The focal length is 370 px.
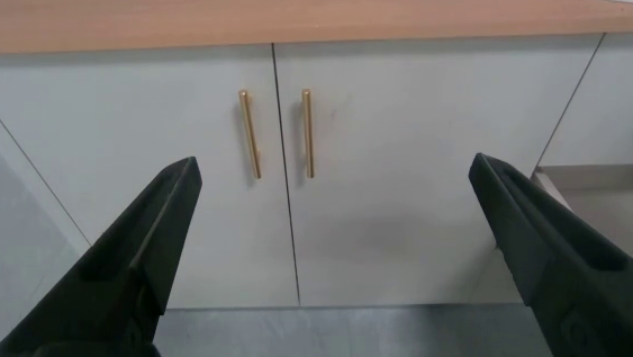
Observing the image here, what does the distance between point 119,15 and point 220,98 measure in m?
0.151

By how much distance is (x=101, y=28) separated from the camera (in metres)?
0.402

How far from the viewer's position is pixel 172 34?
15.83 inches

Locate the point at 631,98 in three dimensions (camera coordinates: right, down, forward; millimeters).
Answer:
(429, -109, 501)

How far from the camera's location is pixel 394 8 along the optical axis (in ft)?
1.456

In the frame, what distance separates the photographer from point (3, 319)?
1.756 ft

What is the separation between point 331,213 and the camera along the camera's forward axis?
2.078ft

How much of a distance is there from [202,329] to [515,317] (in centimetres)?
81.4

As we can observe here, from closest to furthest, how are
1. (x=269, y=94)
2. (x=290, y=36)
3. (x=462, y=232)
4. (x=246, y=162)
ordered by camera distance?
(x=290, y=36), (x=269, y=94), (x=246, y=162), (x=462, y=232)

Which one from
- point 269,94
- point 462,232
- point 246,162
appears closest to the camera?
point 269,94

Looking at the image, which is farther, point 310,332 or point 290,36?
point 310,332

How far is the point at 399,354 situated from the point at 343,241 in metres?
0.399

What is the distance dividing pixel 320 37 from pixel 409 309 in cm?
78.9

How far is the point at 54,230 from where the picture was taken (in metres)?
0.633

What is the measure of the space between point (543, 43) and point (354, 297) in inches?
24.41

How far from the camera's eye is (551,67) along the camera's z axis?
18.12 inches

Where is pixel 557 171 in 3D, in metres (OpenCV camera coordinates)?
(0.394, -0.011, 0.600)

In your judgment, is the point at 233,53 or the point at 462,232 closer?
the point at 233,53

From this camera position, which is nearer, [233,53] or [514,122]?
[233,53]

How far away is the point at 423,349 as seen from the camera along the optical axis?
894mm

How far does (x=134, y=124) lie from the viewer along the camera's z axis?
493 mm

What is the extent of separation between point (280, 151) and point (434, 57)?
0.786 feet

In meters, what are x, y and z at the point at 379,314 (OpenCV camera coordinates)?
(0.164, 0.357, 0.957)
